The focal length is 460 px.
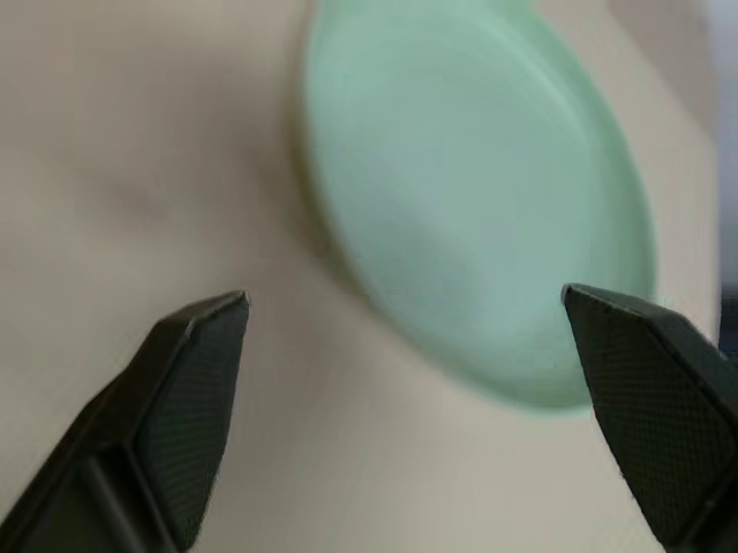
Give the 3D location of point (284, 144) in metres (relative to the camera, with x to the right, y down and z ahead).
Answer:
(-0.027, -0.044, 0.152)

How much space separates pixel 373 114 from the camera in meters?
0.175

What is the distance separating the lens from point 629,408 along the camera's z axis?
0.076 metres

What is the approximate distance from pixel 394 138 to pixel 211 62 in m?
0.071

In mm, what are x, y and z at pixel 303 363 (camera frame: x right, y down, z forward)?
(-17, 26, 132)

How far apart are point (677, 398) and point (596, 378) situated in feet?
0.079

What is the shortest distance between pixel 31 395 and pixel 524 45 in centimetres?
26.8

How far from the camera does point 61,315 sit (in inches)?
4.24

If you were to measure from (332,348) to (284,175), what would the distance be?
0.191ft

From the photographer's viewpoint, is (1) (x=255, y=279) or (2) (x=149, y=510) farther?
(1) (x=255, y=279)

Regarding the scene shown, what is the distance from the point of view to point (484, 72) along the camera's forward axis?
0.224m

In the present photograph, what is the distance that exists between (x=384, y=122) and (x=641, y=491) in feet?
0.476

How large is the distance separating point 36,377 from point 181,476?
0.196ft

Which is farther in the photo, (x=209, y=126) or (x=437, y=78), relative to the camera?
(x=437, y=78)

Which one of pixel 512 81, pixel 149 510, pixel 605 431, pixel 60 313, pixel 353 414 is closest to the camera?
pixel 149 510

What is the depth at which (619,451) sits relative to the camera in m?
0.080

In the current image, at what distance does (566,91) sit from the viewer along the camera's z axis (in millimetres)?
260

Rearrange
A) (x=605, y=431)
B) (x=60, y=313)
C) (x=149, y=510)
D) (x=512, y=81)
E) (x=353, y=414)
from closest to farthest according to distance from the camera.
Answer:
(x=149, y=510) → (x=605, y=431) → (x=60, y=313) → (x=353, y=414) → (x=512, y=81)

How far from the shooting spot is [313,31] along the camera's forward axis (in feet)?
0.552

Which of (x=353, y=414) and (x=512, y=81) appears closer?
(x=353, y=414)

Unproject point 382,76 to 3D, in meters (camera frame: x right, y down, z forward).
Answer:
(0.008, -0.080, 0.182)

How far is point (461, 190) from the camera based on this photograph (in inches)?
7.62

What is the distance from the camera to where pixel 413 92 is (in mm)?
190
